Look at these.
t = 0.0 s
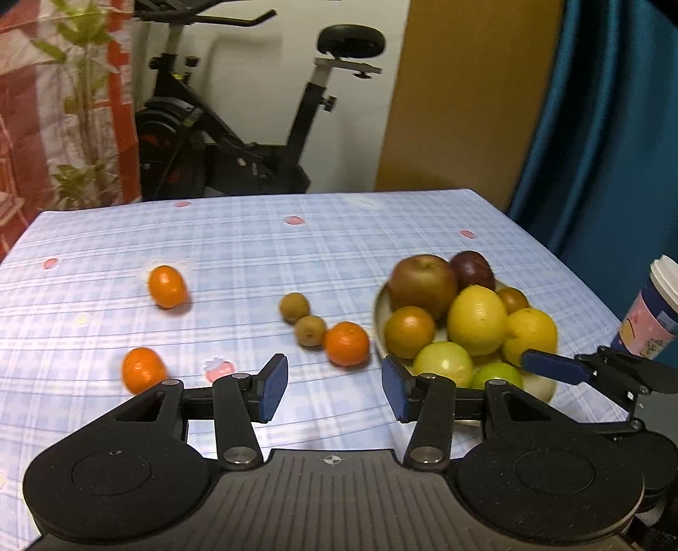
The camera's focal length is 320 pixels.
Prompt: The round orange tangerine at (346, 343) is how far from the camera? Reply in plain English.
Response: I'd say 24.2 cm.

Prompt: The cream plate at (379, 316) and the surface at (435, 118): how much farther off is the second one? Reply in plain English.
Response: The surface at (435, 118) sits 28.4 cm further back.

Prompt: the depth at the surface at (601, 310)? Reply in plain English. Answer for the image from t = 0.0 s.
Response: Around 36.5 cm.

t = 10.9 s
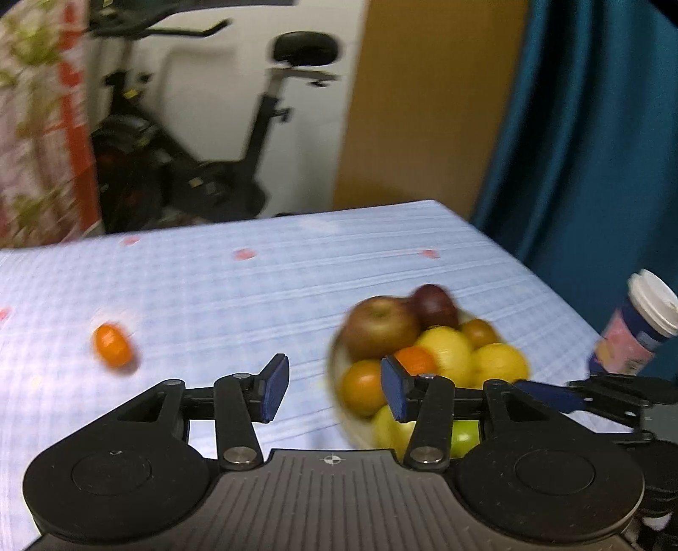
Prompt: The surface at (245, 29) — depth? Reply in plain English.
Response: That's 86.9 cm.

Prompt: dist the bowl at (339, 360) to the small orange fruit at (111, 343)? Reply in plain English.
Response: roughly 19.9 cm

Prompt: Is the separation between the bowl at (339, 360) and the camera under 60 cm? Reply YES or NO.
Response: YES

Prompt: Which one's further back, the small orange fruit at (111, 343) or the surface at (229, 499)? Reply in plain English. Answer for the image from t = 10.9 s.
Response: Looks like the small orange fruit at (111, 343).

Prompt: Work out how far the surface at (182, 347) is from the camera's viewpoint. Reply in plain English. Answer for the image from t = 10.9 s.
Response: 26.6 cm, roughly.

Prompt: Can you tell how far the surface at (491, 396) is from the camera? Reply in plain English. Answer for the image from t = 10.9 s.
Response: 8.2 cm or so.

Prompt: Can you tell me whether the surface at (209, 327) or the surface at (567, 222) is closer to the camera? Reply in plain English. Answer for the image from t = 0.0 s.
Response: The surface at (209, 327) is the nearer one.

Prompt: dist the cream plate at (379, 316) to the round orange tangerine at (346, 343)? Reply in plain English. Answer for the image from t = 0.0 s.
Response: It comes to 5.0 cm.

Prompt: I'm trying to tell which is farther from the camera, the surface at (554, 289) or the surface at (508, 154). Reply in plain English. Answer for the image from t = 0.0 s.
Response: Looks like the surface at (508, 154).

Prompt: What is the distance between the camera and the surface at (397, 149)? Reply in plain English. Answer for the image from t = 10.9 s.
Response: That's 58.5 cm.

